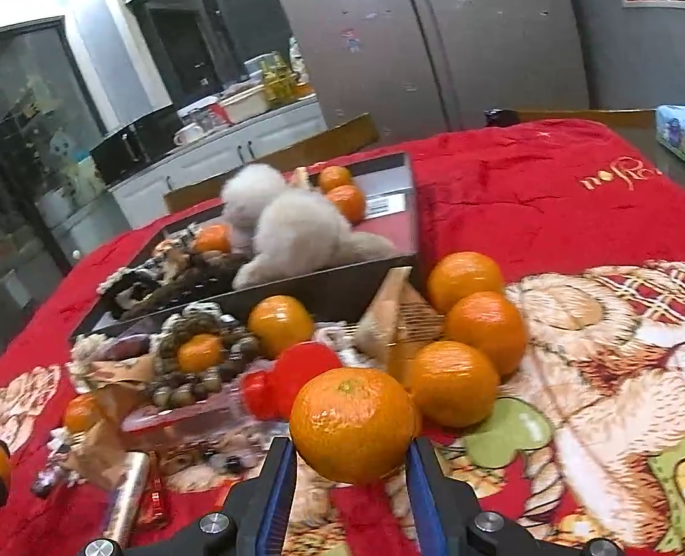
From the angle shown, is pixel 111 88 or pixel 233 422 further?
pixel 111 88

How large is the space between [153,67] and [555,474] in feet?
8.500

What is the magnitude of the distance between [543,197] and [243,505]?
1.071ft

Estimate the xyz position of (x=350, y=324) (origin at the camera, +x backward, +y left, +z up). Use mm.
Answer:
(-241, -5, -29)

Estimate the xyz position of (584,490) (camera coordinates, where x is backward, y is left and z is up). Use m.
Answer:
(-0.111, -0.092, -0.076)

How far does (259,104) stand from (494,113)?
1.400 metres

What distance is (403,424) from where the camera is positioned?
107 mm

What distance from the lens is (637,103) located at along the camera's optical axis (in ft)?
2.652

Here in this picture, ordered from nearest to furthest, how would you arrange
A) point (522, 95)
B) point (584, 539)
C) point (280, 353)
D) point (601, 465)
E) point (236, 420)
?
point (584, 539)
point (601, 465)
point (236, 420)
point (280, 353)
point (522, 95)

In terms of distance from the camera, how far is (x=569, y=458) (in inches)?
4.92

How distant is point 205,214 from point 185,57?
6.885 feet

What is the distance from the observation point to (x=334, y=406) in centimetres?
10.8

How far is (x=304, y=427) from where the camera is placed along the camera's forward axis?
0.357 ft

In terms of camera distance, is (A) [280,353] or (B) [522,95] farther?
(B) [522,95]

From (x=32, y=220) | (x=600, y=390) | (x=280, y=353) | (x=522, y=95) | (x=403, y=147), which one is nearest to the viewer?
(x=600, y=390)

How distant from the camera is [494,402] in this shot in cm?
14.8

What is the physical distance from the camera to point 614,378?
0.145 meters

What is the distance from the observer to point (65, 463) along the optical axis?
0.581ft

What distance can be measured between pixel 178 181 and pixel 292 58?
840 millimetres

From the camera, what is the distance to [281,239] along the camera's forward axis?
9.62 inches

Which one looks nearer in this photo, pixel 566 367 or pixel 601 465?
pixel 601 465

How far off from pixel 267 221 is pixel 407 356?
13.0 centimetres

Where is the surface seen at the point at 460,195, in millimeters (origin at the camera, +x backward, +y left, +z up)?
(-342, -106, 78)
